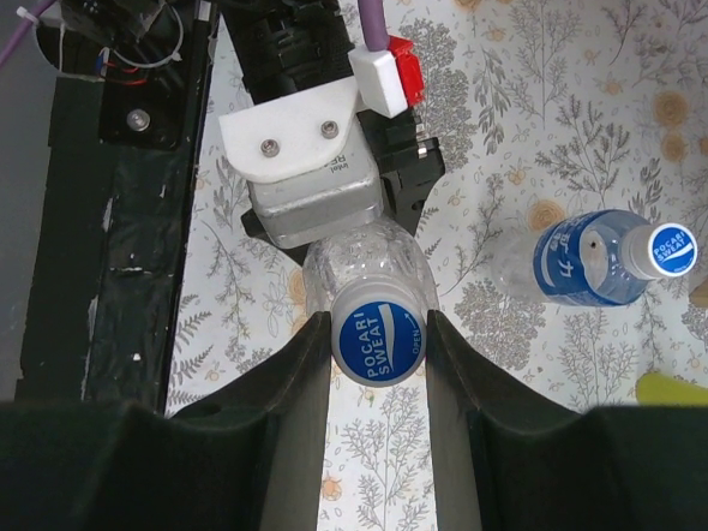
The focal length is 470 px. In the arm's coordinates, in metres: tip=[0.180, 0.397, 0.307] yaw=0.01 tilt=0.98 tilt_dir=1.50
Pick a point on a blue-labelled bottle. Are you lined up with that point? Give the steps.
Blue-labelled bottle: pixel (598, 258)
Spot straight below the gripper: (380, 321)
Error right in the image ≈ 0.145 m
Error up in the image ≈ 0.034 m
Image right, in the arm's axes = (cos(yaw), sin(yaw)) = (cos(0.01), sin(0.01)) = (1.000, 0.010)
Image up, in the arm's axes = (-sin(yaw), cos(yaw)) = (-0.010, 1.000)
Move = error right · image right + error up · image up = 0.145 · (1.000, 0.010) + 0.034 · (-0.010, 1.000) = (0.145, 0.035) m
Goal = tip + move = (0.180, 0.397) + (0.145, 0.035) = (0.325, 0.432) m
Distance to move = √(0.145² + 0.035²) = 0.149 m
Lined up (within 0.02 m)? 0.149 ≥ 0.02, so no
